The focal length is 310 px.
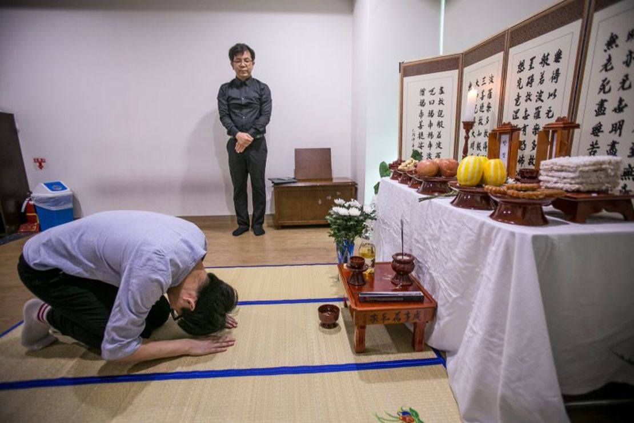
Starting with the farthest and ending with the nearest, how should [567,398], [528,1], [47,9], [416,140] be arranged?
[47,9] > [416,140] > [528,1] > [567,398]

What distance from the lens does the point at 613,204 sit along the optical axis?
3.15 ft

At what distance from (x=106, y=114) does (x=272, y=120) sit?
189cm

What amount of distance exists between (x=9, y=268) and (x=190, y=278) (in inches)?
95.4

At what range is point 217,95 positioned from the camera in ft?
11.1

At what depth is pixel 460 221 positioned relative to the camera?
1.13 meters

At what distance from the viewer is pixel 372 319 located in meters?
1.29

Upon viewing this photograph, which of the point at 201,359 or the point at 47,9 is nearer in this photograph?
the point at 201,359

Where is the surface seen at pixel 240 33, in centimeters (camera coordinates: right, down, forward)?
(-86, -199, 346)

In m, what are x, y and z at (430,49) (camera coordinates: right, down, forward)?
(1.15, -1.63, 3.11)

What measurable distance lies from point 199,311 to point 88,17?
3770mm

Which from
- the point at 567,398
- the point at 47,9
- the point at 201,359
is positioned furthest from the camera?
the point at 47,9

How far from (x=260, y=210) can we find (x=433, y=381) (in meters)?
2.55

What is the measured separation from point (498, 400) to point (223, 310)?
43.0 inches

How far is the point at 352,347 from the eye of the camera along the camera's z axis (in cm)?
145

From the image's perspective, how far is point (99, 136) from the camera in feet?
11.8

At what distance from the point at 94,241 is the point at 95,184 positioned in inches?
121

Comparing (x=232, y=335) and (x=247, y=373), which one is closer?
(x=247, y=373)

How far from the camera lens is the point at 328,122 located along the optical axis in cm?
378

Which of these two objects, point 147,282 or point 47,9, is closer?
point 147,282

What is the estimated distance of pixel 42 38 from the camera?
3.36 metres

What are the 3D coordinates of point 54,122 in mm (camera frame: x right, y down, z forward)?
(-3002, -1019, 3527)

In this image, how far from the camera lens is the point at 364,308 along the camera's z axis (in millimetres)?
1278
